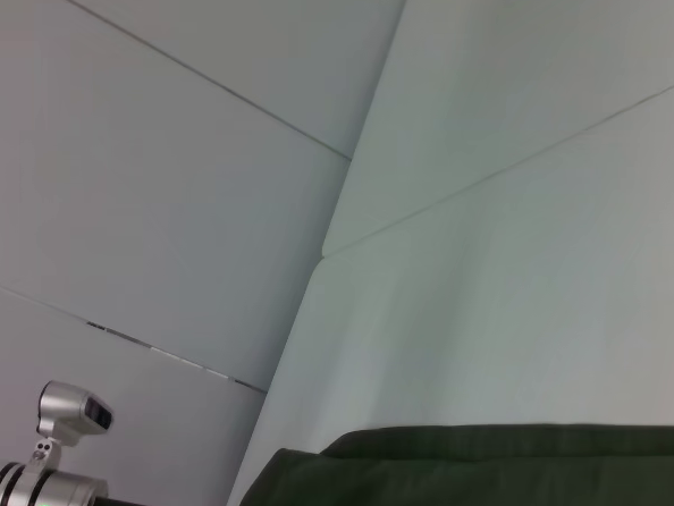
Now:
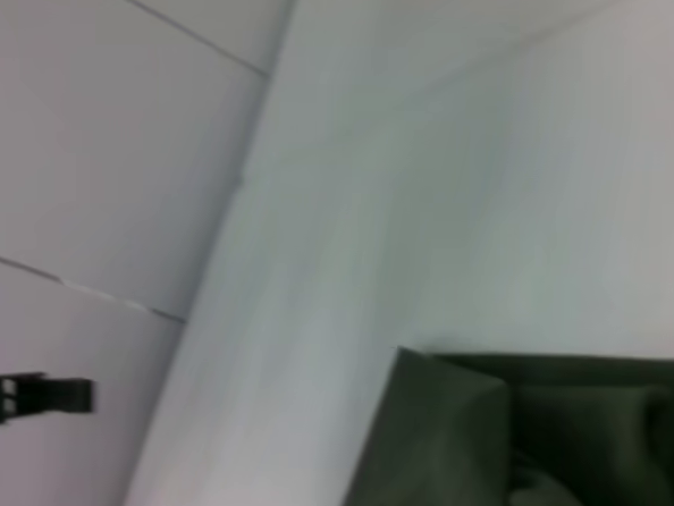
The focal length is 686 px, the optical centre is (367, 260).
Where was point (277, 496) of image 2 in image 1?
out of view
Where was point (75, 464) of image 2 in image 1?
out of view
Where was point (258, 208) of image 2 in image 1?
[338, 280]
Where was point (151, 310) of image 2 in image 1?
[233, 379]
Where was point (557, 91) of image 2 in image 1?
[634, 163]
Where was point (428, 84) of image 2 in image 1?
[504, 160]
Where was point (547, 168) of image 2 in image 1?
[625, 236]
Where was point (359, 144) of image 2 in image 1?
[436, 218]
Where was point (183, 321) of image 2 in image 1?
[264, 392]
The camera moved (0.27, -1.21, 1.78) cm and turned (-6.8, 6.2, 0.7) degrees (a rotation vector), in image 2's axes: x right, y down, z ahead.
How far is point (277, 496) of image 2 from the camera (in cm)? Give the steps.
Same point in image 1: out of view, so can't triangulate
Depth ≈ 56.6 cm
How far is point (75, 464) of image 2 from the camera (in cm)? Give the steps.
Same point in image 1: out of view, so can't triangulate
Depth ≈ 91.0 cm
